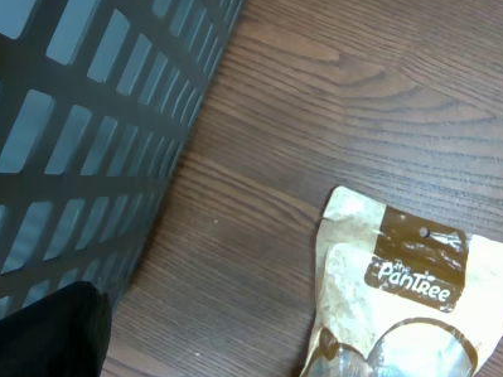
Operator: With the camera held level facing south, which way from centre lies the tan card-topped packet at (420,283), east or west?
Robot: west
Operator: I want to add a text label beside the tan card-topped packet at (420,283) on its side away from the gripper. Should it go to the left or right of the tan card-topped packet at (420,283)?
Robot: right
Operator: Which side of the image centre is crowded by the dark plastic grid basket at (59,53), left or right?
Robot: left
